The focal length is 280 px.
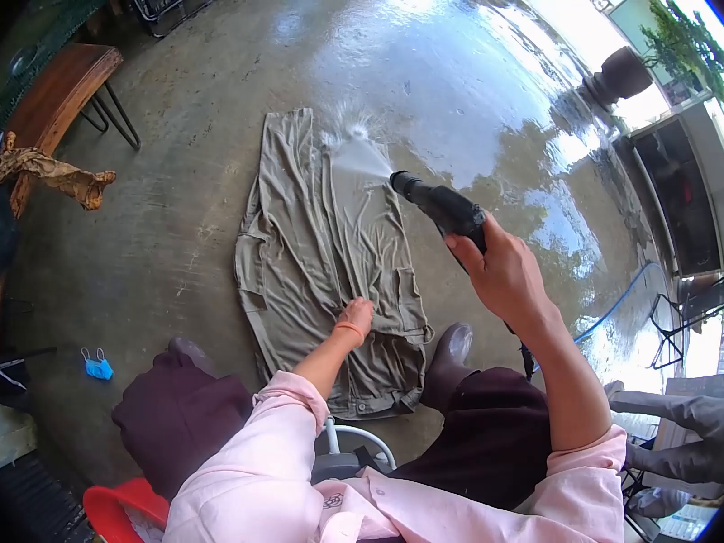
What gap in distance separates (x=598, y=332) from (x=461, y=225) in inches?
46.24

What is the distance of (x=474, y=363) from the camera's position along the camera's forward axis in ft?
2.410

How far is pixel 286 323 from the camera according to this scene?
2.124ft

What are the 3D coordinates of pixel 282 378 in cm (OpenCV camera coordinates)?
(-10.7, 14.4, 34.7)

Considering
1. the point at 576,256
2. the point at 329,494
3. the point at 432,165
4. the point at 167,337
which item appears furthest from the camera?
the point at 576,256

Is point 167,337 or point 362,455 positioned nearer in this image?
point 362,455

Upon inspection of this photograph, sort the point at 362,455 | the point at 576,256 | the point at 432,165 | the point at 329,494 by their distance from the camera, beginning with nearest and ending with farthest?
the point at 329,494
the point at 362,455
the point at 432,165
the point at 576,256

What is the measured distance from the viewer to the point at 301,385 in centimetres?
33.8

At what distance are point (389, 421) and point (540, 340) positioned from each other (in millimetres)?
571

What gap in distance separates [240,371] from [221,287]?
0.217 meters

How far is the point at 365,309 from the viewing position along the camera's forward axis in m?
0.595

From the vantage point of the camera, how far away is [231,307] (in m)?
0.618

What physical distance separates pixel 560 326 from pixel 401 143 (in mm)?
697

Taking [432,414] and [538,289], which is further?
[432,414]

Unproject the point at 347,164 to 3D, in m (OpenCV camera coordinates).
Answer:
(-0.042, -0.291, 0.720)

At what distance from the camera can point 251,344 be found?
24.33 inches

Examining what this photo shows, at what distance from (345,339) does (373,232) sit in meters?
0.310

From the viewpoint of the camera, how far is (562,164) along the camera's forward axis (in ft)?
3.134

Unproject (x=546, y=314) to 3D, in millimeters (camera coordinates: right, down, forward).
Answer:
(173, 41, 217)

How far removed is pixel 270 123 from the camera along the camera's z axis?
692 millimetres

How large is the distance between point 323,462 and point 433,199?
0.501 metres

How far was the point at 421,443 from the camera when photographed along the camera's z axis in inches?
26.34
